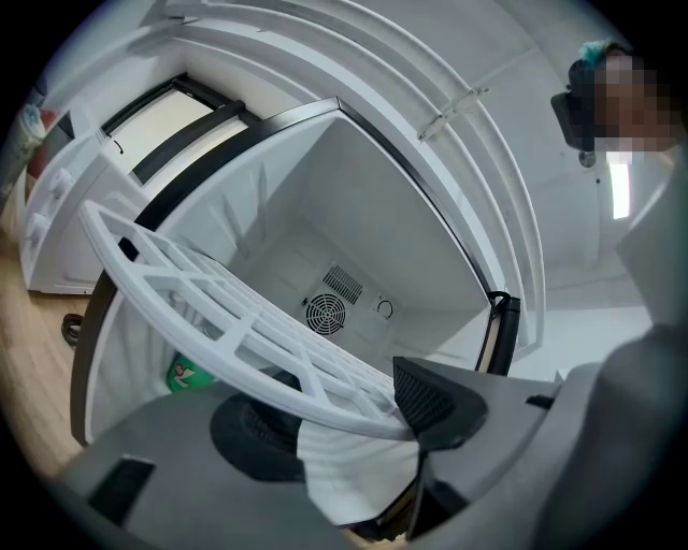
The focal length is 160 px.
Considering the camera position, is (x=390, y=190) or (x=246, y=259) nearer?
(x=390, y=190)

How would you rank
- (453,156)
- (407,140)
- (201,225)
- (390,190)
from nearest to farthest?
(201,225), (390,190), (453,156), (407,140)

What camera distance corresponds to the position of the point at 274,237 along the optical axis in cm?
27.7

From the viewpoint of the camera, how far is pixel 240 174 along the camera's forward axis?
91mm

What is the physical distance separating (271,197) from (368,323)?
1.003ft

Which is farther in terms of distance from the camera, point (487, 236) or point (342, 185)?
point (487, 236)

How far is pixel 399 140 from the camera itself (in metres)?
0.718

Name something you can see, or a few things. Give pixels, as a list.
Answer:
- shelf (216,313)

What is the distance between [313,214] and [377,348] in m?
0.325

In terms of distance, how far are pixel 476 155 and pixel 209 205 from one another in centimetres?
105.5

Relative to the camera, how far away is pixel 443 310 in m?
0.300

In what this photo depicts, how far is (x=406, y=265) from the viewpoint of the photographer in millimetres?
274

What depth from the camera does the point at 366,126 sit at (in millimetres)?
138

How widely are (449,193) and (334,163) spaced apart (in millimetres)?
965

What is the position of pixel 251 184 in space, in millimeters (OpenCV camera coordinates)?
(-78, -75, 110)

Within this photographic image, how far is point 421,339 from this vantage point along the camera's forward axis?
0.296 metres

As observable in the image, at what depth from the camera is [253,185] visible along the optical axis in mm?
114

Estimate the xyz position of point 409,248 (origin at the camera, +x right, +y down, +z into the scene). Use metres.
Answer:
(0.096, -0.042, 0.238)
